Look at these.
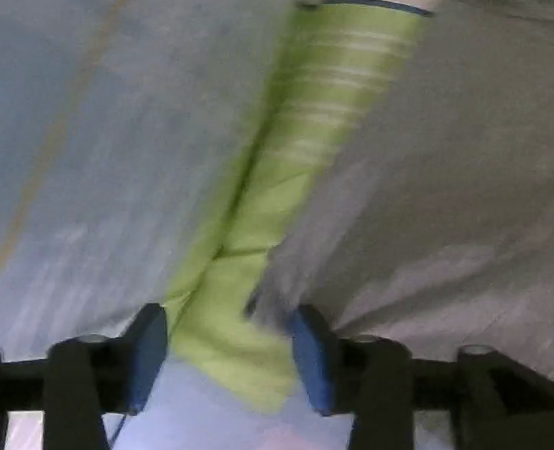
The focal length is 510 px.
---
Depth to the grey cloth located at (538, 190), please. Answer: About 13.0 cm from the camera.
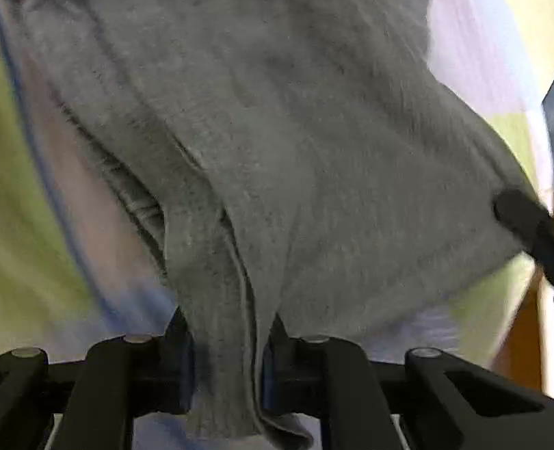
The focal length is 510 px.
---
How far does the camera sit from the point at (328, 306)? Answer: Somewhere near 17.6 cm.
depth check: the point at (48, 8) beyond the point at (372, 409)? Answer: Yes.
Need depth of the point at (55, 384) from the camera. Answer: It's 8.4 cm away.
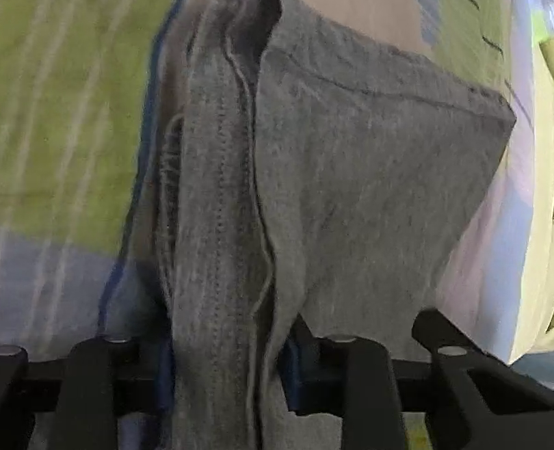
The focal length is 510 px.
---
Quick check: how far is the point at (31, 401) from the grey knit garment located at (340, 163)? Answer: Just about 11.8 cm.
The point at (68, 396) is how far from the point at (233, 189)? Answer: Best guess: 6.9 cm.
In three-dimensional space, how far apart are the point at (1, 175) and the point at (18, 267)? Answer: Just about 2.1 cm.
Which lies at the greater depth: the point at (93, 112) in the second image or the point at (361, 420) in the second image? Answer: The point at (93, 112) in the second image, it's more distant.
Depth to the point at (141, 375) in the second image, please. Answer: Roughly 9.2 cm from the viewpoint.
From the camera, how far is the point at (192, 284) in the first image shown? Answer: Depth: 17.7 cm.
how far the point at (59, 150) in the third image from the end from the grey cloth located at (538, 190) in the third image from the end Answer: roughly 13.0 cm
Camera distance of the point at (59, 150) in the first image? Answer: Maybe 12.3 cm.
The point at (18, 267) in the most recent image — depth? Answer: Somewhere near 10.3 cm.
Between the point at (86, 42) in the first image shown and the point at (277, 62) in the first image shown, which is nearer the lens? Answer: The point at (86, 42) in the first image shown is nearer the lens.
